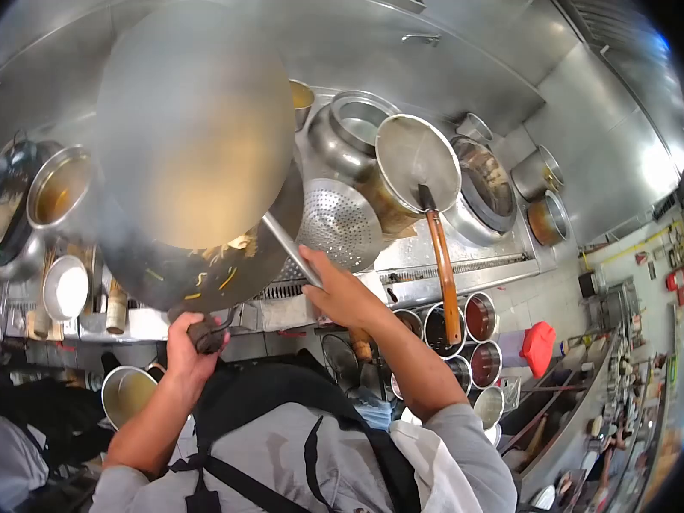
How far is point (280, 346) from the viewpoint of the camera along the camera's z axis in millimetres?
1366

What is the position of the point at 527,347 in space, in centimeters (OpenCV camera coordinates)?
(131.5, 62.0, 141.8)

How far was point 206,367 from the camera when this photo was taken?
34.0 centimetres

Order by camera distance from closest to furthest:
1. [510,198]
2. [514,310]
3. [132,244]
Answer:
[132,244]
[510,198]
[514,310]

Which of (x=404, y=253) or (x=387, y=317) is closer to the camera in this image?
(x=387, y=317)

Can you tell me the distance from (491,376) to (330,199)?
0.752m

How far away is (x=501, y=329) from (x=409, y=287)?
1.704 m

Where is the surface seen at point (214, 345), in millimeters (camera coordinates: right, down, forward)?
(-204, 145, 373)

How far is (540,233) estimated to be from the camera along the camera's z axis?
1.048 meters

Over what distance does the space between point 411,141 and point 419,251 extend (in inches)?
14.69

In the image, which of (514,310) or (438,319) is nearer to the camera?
(438,319)

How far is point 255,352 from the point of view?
1253 millimetres

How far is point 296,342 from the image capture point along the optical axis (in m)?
1.398

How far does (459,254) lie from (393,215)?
40.3 cm

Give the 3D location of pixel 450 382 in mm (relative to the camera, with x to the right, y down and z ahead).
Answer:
(166, 186, 338)

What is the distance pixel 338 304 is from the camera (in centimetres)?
35.6

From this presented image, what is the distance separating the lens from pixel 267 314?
599 mm

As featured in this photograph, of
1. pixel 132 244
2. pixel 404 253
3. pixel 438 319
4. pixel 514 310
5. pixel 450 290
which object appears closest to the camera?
pixel 132 244

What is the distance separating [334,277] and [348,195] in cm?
44.9

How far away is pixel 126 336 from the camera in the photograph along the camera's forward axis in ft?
1.506

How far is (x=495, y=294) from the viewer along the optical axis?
6.379 ft

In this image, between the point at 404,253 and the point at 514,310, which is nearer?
the point at 404,253

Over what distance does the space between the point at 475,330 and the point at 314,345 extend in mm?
908
